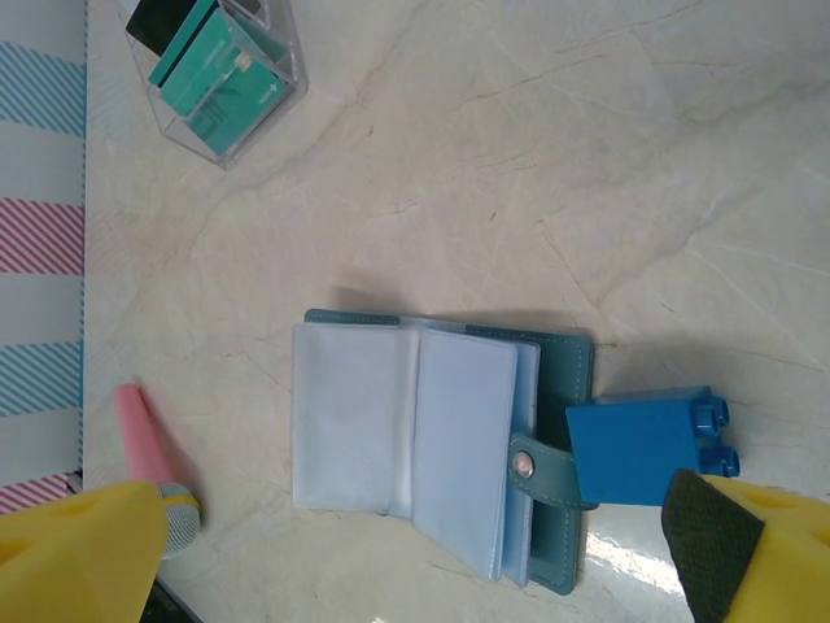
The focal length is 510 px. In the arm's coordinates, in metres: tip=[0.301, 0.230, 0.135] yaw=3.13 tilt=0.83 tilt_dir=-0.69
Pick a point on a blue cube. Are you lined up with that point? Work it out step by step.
Blue cube: pixel (636, 438)
Where the gripper would land if lowered straight down: (605, 425)
Gap right in the picture ≈ 0.009 m
Gap up in the picture ≈ -0.003 m
Picture right, in the arm's axes = (cos(yaw), sin(yaw)) = (cos(3.13), sin(3.13)) = (-1.000, 0.012)
Picture up, in the arm's axes = (-sin(yaw), cos(yaw)) = (-0.012, -1.000)
Move = gap right × picture right + gap up × picture up = 0.009 × (-1.000, 0.012) + (-0.003) × (-0.012, -1.000) = (-0.009, 0.003) m
Target = tip + move = (0.301, 0.230) + (-0.009, 0.003) = (0.292, 0.233) m
Length of the move = √((-0.009)² + 0.003²) = 0.009 m
Lined up (within 0.02 m)? 0.009 < 0.02, so yes
